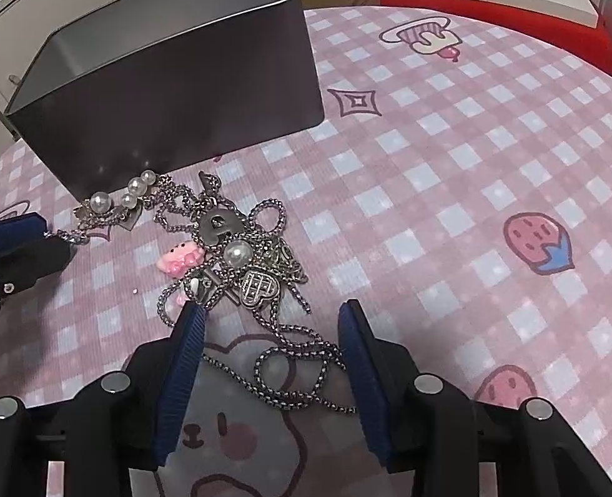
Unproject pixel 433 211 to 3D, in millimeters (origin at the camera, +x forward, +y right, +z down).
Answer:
(147, 51, -14)

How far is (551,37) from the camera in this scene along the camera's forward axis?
813 millimetres

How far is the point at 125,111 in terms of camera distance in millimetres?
147

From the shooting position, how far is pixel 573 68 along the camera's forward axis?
0.580ft

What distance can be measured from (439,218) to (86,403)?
13.3 cm

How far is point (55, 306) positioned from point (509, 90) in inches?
10.03

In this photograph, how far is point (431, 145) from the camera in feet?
0.538

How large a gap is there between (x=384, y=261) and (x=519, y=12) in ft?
3.580

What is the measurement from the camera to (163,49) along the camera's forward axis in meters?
0.128

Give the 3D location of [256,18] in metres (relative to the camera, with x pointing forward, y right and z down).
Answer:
(0.128, -0.017, -0.088)

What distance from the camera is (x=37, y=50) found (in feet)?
1.750

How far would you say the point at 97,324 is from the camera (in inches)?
5.72

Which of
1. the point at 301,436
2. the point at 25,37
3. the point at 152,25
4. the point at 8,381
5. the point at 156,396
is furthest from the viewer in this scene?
the point at 25,37

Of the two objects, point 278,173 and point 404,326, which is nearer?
point 404,326

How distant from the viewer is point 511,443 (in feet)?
0.227

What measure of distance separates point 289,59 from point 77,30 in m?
0.146

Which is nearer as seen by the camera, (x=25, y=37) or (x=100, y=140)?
(x=100, y=140)

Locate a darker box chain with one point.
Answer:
(301, 370)
